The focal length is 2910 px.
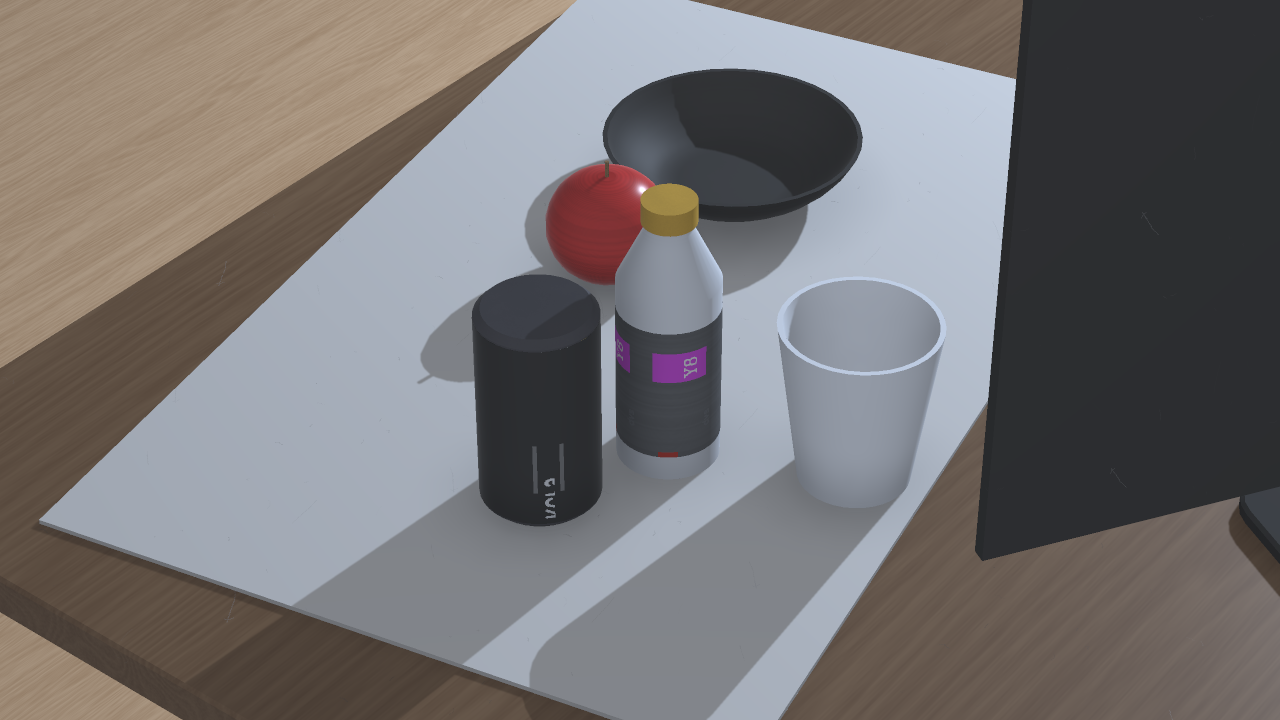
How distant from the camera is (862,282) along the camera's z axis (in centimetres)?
154.9

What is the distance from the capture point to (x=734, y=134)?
183.8cm

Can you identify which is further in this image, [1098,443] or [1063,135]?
[1098,443]

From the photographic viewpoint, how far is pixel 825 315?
1.55 m

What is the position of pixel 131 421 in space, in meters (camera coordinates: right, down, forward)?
(-0.282, 0.034, 1.614)

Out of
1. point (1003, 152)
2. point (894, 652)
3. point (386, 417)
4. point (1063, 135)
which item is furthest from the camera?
point (1003, 152)

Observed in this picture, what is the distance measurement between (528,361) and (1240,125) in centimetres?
38.3

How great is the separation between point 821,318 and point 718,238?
0.701ft

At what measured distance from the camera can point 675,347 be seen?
4.974ft

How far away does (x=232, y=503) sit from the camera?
1.55m

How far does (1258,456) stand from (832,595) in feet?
0.75

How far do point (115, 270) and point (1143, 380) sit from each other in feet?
5.74

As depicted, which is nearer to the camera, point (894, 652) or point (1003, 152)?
point (894, 652)

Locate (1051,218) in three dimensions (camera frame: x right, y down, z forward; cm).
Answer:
(18.1, -6.2, 128.1)

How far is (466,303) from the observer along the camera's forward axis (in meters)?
1.70

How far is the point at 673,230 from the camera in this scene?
1.49m

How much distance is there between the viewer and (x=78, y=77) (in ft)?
10.61
